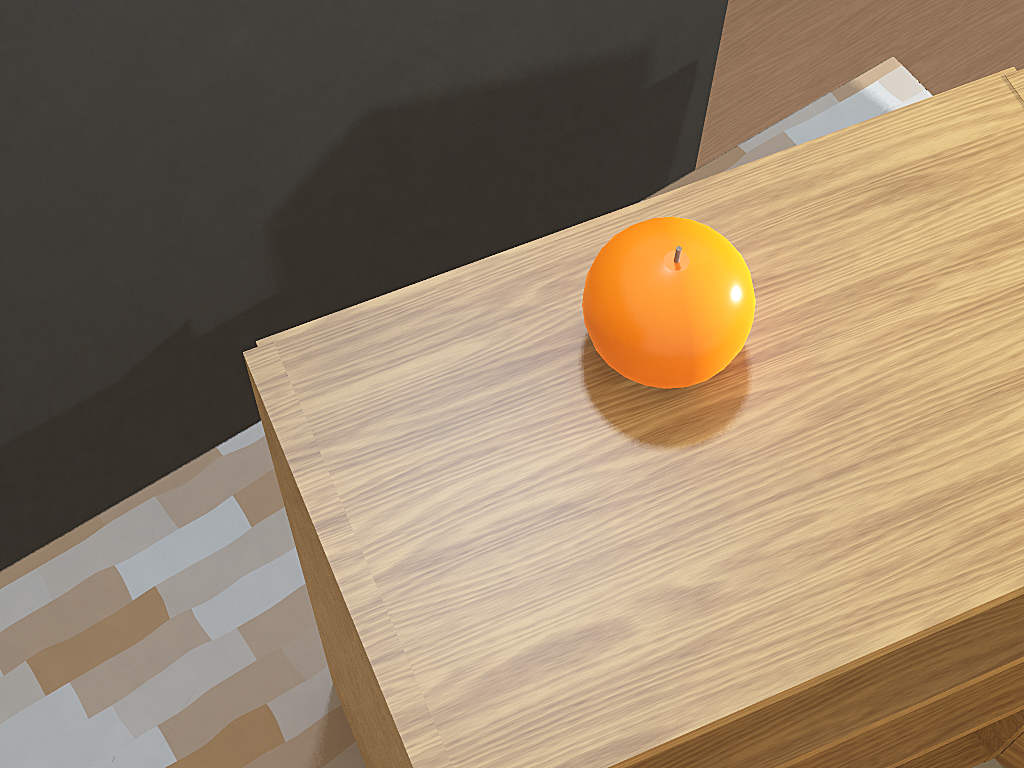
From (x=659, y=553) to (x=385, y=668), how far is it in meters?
0.132

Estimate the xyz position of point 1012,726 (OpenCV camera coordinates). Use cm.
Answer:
(34.9, 23.9, 114.0)

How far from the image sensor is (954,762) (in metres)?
1.196

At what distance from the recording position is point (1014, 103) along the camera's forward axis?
848mm

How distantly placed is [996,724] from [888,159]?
0.512 metres

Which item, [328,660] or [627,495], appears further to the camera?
[328,660]

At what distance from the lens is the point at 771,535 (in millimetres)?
734

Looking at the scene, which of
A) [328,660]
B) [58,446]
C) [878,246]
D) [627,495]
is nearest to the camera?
[627,495]

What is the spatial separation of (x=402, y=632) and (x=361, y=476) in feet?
0.253

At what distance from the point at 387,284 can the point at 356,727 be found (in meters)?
0.757

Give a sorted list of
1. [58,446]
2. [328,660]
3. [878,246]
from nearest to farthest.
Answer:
[878,246]
[328,660]
[58,446]

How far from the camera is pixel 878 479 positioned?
748 mm

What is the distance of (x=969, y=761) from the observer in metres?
1.197

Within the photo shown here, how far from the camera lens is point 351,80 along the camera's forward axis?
1454 millimetres

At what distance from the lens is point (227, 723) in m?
1.217

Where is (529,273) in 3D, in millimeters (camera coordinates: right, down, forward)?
(9, -54, 796)

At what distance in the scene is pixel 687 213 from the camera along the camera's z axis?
2.669 ft

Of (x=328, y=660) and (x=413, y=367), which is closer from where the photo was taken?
(x=413, y=367)

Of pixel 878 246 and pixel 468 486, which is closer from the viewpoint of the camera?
pixel 468 486

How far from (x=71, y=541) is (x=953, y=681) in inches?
27.96

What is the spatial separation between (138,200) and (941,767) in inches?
31.47

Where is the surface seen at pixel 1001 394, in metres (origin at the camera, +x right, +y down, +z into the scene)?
(0.230, 0.005, 0.769)

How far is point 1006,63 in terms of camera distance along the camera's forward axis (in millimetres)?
2463
